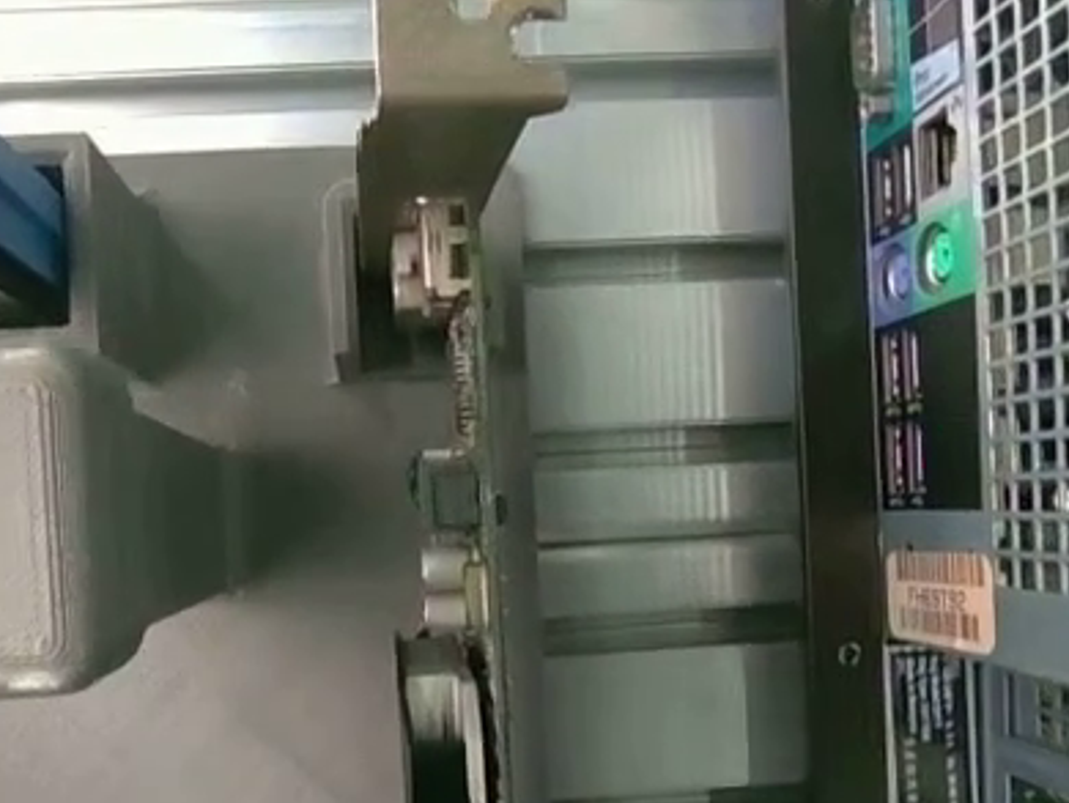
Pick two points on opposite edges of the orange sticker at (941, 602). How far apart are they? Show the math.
True size ≈ 1.8 cm
Opposite edges: (941, 552), (941, 648)
Size in the image = 648 − 552 = 96 px
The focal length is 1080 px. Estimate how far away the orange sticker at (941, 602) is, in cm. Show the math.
Distance from the camera = focal length × true size / size in the image = 1080 × 1.8 / 96 = 20.2 cm
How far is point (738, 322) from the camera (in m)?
0.23
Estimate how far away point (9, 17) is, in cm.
22.7
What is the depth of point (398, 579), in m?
0.23
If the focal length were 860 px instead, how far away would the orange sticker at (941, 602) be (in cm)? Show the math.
Distance from the camera = focal length × true size / size in the image = 860 × 1.8 / 96 = 16.1 cm
